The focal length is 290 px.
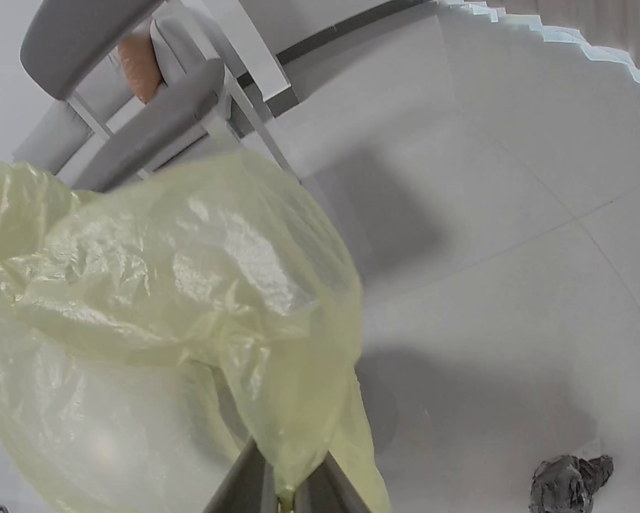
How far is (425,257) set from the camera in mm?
571

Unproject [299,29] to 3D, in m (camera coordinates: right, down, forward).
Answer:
(-0.087, -1.399, 1.532)

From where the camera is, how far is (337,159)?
86.9 cm

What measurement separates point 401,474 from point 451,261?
0.386 m

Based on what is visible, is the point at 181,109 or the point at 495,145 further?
the point at 495,145

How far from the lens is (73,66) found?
1.426 ft

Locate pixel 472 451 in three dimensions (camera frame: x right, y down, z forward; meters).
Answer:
(0.238, 0.282, 0.354)

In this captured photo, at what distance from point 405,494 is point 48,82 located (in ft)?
3.543

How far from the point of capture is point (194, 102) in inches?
12.13

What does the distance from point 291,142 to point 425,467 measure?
1043 mm

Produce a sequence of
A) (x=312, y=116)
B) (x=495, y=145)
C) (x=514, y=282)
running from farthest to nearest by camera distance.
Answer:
(x=312, y=116)
(x=495, y=145)
(x=514, y=282)

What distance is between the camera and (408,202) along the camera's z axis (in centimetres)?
66.7

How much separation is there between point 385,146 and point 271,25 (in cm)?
134.7

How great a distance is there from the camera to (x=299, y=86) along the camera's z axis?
1.350 meters

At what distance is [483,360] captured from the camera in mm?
423

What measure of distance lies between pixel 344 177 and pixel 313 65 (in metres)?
1.078

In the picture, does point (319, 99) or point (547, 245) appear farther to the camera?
point (319, 99)

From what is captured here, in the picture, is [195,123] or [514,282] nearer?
[195,123]

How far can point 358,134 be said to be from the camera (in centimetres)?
89.8

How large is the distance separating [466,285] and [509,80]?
0.765 metres

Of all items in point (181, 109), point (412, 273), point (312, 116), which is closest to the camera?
point (181, 109)

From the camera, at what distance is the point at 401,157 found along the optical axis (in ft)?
2.502

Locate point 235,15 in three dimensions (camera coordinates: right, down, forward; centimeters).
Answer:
(-29.4, -93.4, 90.1)
